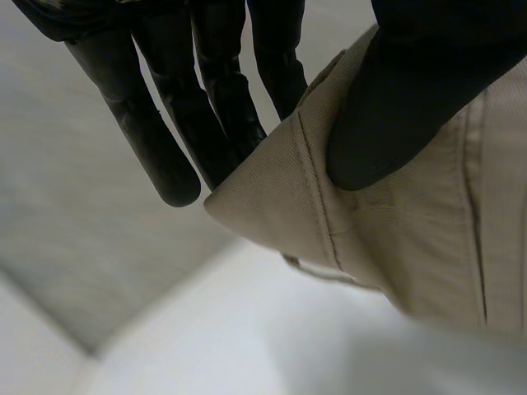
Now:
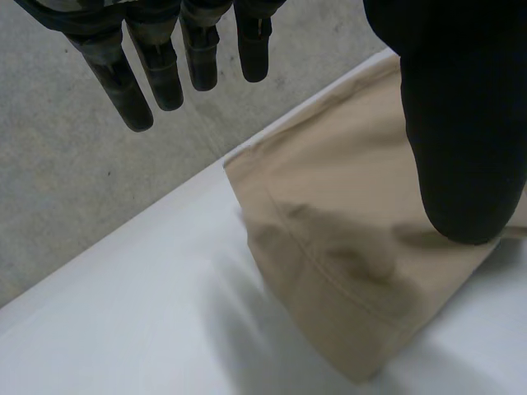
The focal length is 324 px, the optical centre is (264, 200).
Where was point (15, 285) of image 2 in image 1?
[129, 320]
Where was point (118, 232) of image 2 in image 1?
[222, 269]
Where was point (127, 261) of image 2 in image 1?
[240, 310]
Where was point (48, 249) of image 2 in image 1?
[157, 286]
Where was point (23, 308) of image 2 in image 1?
[139, 347]
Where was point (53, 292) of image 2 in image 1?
[166, 335]
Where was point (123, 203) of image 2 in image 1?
[225, 238]
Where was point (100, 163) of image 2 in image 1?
[202, 199]
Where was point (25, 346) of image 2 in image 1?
out of view
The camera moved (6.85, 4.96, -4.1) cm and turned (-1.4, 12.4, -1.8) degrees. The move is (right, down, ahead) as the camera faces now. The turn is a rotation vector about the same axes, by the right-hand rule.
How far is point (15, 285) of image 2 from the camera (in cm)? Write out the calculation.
Match in image 1: (129, 320)
Lens distortion: small
Corrected for the turn = (129, 320) rotated by (1.4, -12.4, 1.8) degrees = (35, 320)
Shift in y = 320 - 285 = 35 px
Pixels from centre = 320 - 200 = 120 px
Depth = (focal length * move down - pixels from centre * move ahead) / shift = (324 * 4.96 - 120 * (-4.1)) / 35 = (1607.04 - (-492)) / 35 = 2099.04 / 35 = 60.0 cm
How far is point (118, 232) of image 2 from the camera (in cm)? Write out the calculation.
Match in image 1: (222, 269)
Lens distortion: small
Corrected for the turn = (222, 269) rotated by (1.4, -12.4, 1.8) degrees = (146, 262)
Shift in y = 262 - 232 = 30 px
Pixels from centre = 262 - 200 = 62 px
Depth = (focal length * move down - pixels from centre * move ahead) / shift = (324 * 4.96 - 62 * (-4.1)) / 30 = (1607.04 - (-254.2)) / 30 = 1861.24 / 30 = 62.0 cm
